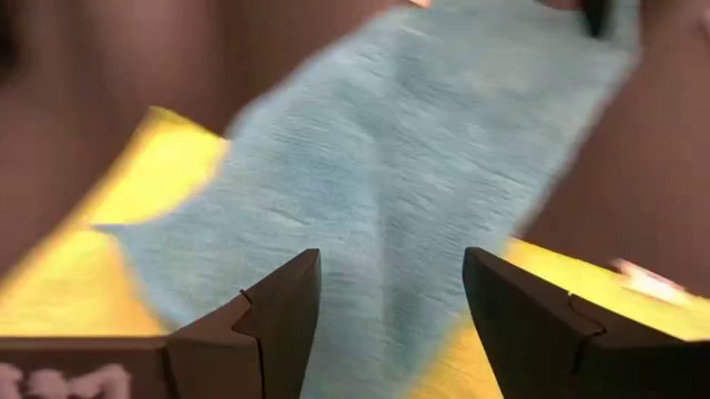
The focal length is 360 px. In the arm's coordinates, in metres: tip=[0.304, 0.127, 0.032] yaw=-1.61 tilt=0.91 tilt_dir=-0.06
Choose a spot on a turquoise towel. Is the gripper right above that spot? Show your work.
Turquoise towel: at (397, 155)
Going straight down, the gripper lands at: (379, 300)
Offset right in the image ≈ 0.011 m
Offset up in the image ≈ 0.072 m
Image right, in the arm's axes = (cos(yaw), sin(yaw)) = (cos(-1.61), sin(-1.61)) = (-0.039, -0.999)
Image up, in the arm's axes = (-sin(yaw), cos(yaw)) = (0.999, -0.039)
Move = offset right · image right + offset up · image up = 0.011 · (-0.039, -0.999) + 0.072 · (0.999, -0.039) = (0.071, -0.014) m
Target = tip + move = (0.304, 0.127) + (0.071, -0.014) = (0.375, 0.113) m
Length of the move = √(0.071² + (-0.014)²) = 0.072 m
Lined up (within 0.02 m)? 0.072 ≥ 0.02, so no
